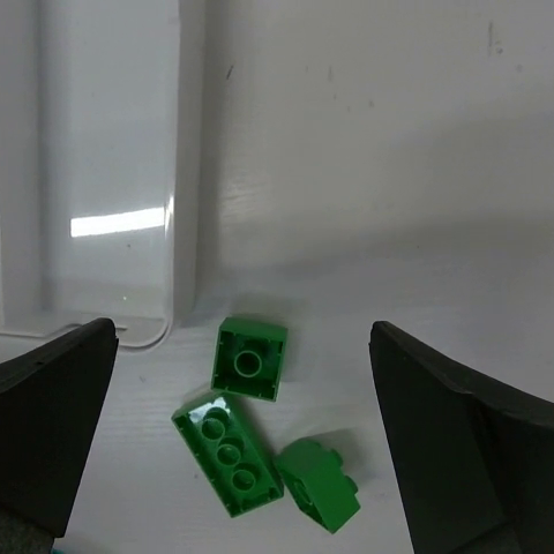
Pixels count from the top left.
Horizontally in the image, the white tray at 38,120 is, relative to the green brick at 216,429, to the left.
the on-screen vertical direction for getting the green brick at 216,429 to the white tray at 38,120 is up
